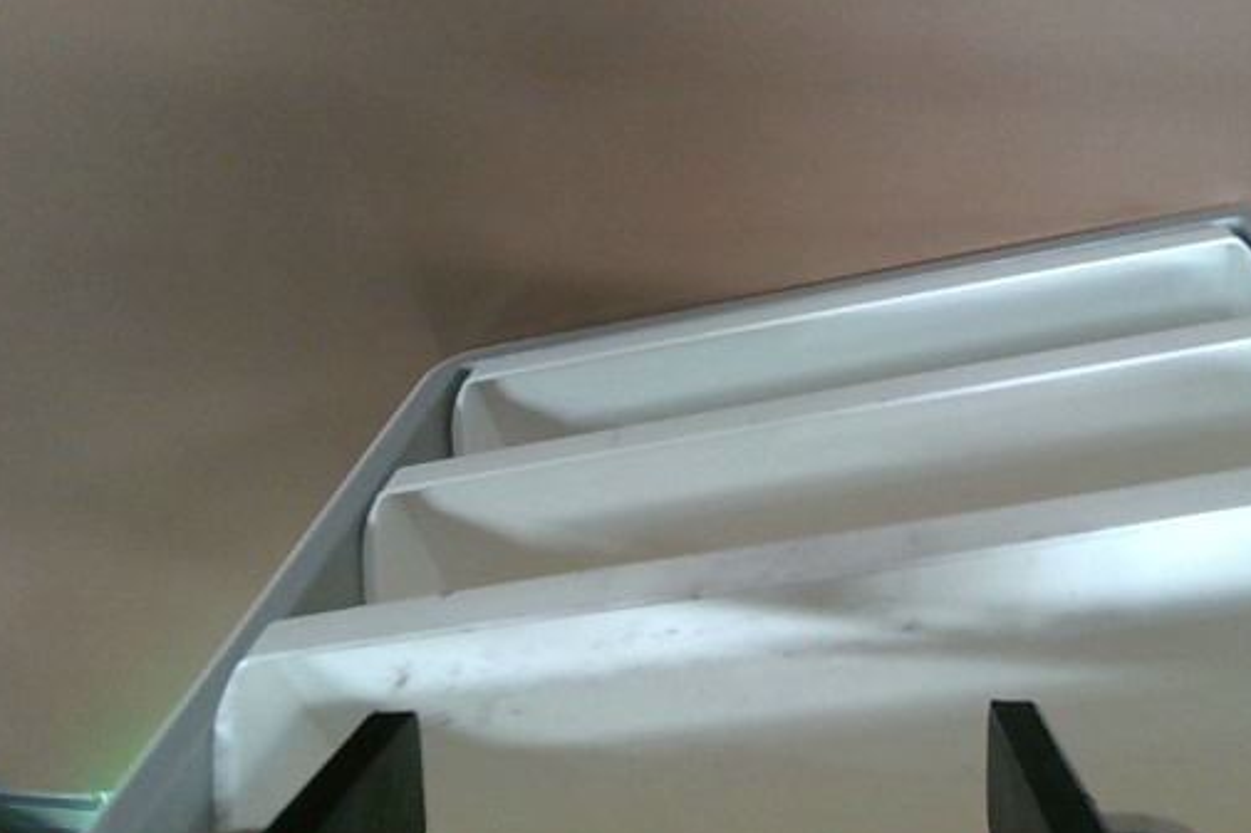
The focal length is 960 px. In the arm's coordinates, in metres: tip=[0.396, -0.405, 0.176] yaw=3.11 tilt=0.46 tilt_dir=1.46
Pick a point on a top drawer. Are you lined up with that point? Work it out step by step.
Top drawer: at (860, 712)
Where the gripper would land: (722, 605)
Error right in the image ≈ 0.028 m
Error up in the image ≈ -0.027 m
Image right, in the arm's axes = (cos(yaw), sin(yaw)) = (cos(3.11), sin(3.11)) = (-1.000, 0.032)
Image up, in the arm's axes = (-sin(yaw), cos(yaw)) = (-0.032, -1.000)
Move = error right × image right + error up × image up = 0.028 × (-1.000, 0.032) + (-0.027) × (-0.032, -1.000) = (-0.027, 0.028) m
New position = tip + move = (0.396, -0.405) + (-0.027, 0.028) = (0.369, -0.377) m
Length of the move = √((-0.027)² + 0.028²) = 0.039 m
Lined up (within 0.02 m)? 0.039 ≥ 0.02, so no
